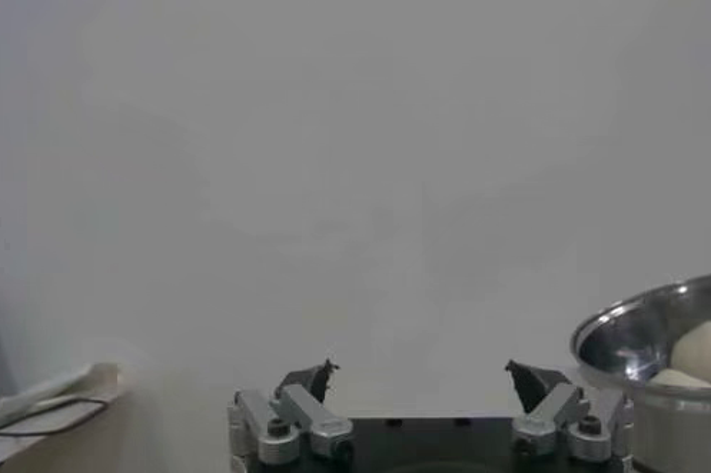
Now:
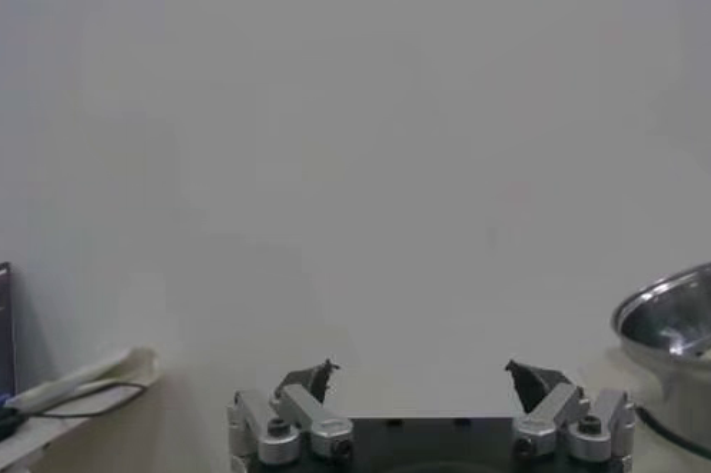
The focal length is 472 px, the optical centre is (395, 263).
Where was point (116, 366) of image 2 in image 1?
[78, 381]
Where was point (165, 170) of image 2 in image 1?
[134, 182]
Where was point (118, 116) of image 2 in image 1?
[87, 126]
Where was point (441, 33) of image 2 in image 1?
[414, 56]
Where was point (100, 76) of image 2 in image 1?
[70, 85]
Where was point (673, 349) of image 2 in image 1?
[629, 369]
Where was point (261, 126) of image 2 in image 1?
[233, 141]
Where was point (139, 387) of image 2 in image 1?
[101, 404]
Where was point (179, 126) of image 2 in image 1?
[150, 138]
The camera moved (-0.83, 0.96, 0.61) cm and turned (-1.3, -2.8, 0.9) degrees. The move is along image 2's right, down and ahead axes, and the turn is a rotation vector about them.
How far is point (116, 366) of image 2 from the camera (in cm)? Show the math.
Same point in image 1: (78, 381)
Lens distortion: small
Without the rotation = (78, 381) rotated by (1.3, 2.8, -0.9) degrees = (114, 371)
Disparity in y = 371 - 366 = 5 px, too small to triangulate
Estimated depth ≈ 70.7 cm
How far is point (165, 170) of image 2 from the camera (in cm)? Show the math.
Same point in image 1: (134, 182)
Lens distortion: small
Without the rotation = (134, 182) rotated by (1.3, 2.8, -0.9) degrees = (161, 177)
Disparity in y = 177 - 170 = 7 px, too small to triangulate
Estimated depth ≈ 71.5 cm
